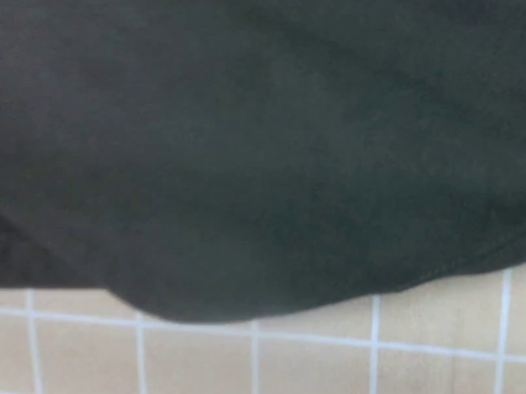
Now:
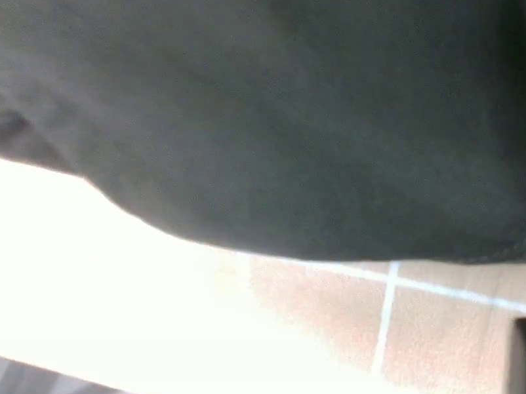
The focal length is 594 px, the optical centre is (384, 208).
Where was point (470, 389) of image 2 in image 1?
out of view
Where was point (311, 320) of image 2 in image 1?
out of view
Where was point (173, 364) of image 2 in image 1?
out of view
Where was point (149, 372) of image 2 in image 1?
out of view
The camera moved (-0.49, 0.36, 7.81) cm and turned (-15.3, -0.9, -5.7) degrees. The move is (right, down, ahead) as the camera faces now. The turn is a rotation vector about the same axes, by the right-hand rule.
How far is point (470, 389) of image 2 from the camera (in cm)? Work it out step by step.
Match in image 1: out of view, so can't triangulate
Depth by eye ≈ 19.1 cm
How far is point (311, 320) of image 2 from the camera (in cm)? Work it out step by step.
Match in image 1: out of view, so can't triangulate
Depth by eye ≈ 19.1 cm
